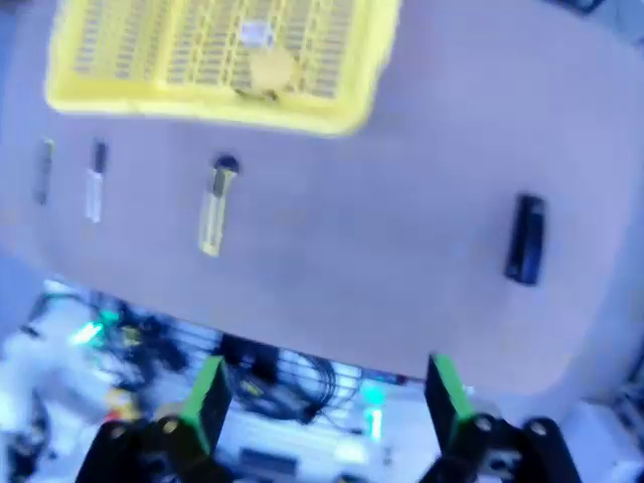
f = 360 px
Measured from the camera, the closer of the point at (546, 265) and the point at (212, 295) is the point at (546, 265).
Seen from the camera, the point at (587, 466) lies at a depth of 122 centimetres.
Seen from the camera, the point at (521, 118) lies at a depth of 40 centimetres.
